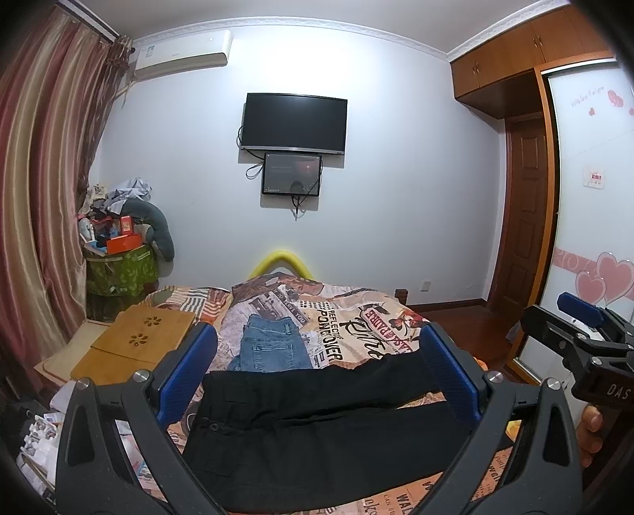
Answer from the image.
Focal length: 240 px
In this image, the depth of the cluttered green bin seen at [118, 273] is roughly 1.2 meters.
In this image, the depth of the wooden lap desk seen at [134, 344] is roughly 0.6 meters.
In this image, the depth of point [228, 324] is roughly 0.8 meters.
